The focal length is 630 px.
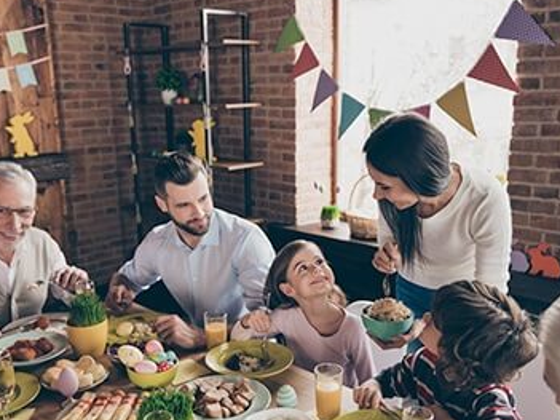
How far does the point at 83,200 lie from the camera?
201 inches

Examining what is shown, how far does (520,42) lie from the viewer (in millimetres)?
3097

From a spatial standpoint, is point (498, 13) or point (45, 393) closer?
point (45, 393)

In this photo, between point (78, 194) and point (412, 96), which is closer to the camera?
point (412, 96)

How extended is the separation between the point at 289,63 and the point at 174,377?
287 centimetres

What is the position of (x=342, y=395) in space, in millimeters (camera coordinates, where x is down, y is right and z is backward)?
(492, 163, -1638)

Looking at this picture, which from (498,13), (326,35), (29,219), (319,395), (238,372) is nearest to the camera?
(319,395)

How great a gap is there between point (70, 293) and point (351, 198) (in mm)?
2284

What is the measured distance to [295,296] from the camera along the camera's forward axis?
7.06ft

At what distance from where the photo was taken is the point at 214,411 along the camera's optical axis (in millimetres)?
1552

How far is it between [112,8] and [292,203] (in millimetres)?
2265

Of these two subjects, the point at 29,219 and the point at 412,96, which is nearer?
the point at 29,219

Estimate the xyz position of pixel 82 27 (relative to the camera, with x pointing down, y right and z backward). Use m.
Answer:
(-1.42, -1.57, -4.98)

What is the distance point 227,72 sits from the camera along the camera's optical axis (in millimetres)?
4637

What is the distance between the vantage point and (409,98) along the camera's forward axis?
161 inches

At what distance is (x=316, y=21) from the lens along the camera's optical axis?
4.34 m

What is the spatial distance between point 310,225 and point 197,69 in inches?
59.3

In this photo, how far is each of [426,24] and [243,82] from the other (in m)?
1.29

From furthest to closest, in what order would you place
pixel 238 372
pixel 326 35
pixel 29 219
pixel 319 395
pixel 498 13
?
pixel 326 35
pixel 498 13
pixel 29 219
pixel 238 372
pixel 319 395

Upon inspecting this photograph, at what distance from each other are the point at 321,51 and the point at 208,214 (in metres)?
2.12

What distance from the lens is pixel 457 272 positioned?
252cm

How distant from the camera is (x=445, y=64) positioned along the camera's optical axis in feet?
12.9

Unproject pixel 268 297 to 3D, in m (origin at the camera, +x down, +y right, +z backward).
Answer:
(0.33, -0.05, -2.32)
